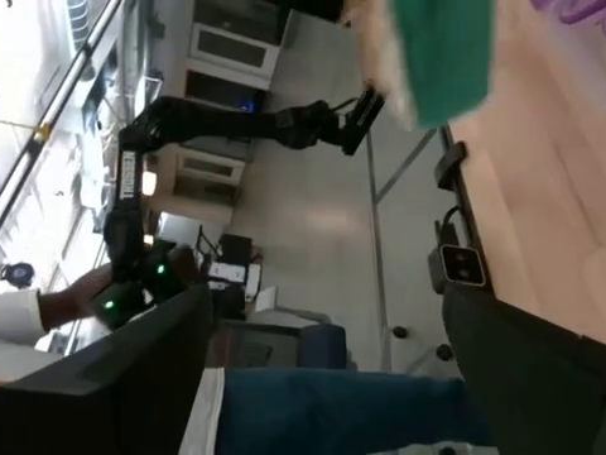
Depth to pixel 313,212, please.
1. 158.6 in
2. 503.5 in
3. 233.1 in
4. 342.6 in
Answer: 1.
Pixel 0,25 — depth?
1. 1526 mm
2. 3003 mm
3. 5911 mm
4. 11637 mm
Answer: 2.
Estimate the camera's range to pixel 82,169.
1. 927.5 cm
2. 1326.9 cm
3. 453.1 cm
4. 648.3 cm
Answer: 3.
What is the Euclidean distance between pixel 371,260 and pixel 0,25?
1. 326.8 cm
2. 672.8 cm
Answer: 1.
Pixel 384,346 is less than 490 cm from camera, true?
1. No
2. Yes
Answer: 2.
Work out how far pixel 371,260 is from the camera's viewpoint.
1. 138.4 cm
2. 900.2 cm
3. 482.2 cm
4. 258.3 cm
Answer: 4.
